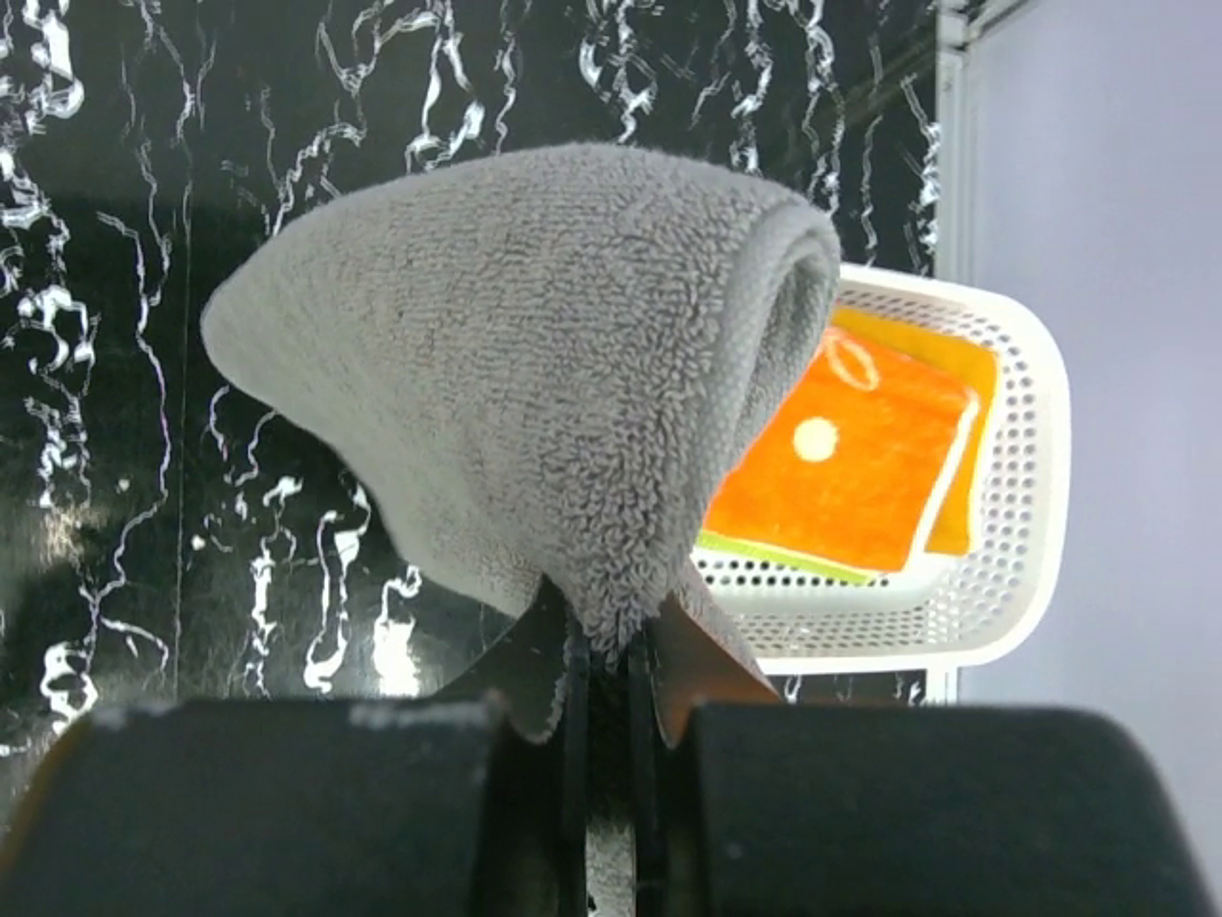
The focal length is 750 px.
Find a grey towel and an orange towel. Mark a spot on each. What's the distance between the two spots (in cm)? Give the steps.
Grey towel: pixel (541, 344), depth ≈ 11.4 cm
Orange towel: pixel (837, 491), depth ≈ 42.0 cm
Gap across the image ≈ 13.8 cm
Depth gap = 42.0 − 11.4 = 30.6 cm
Total distance = √(gap across the image² + depth gap²) = √(13.8² + 30.6²) = 33.6 cm
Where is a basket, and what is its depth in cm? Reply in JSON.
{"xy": [948, 612], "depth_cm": 53.0}
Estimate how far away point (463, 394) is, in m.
0.12
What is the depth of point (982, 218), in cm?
61.2
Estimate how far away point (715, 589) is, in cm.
51.4
